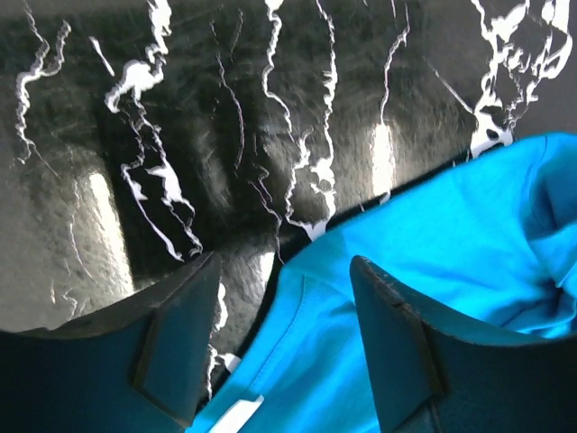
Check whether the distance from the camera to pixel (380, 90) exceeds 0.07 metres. Yes.
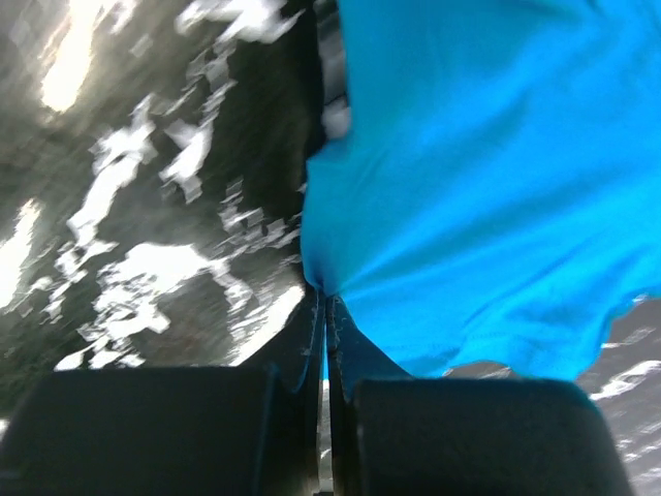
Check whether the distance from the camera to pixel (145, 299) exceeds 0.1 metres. Yes.
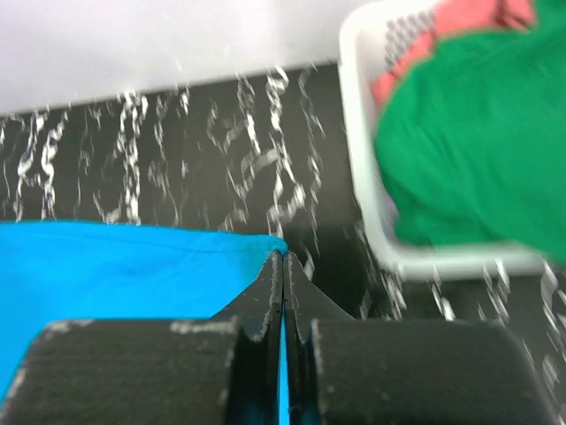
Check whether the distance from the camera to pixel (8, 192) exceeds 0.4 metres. Yes.
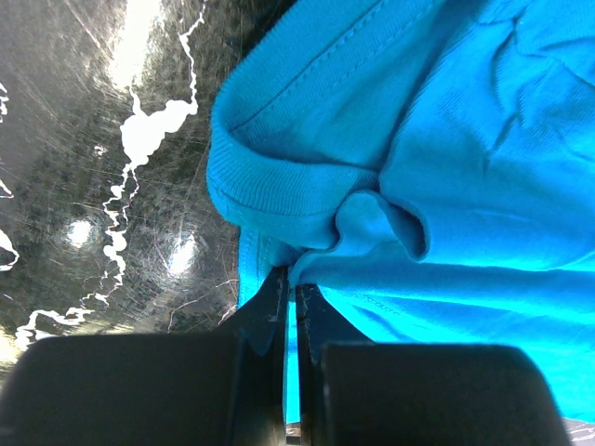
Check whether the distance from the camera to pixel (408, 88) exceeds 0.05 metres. Yes.
